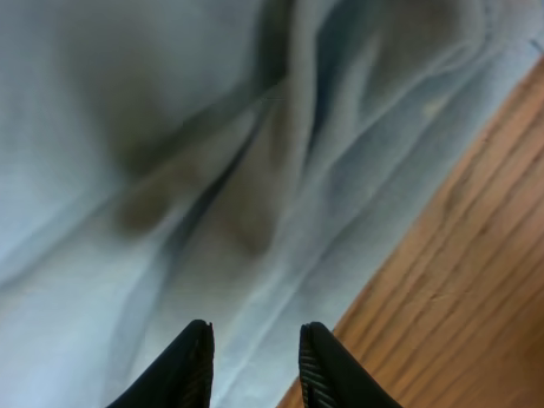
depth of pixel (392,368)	18.1 cm
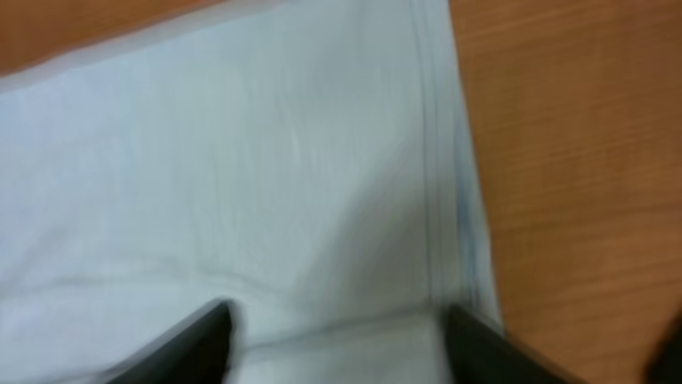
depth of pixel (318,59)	19.2 cm
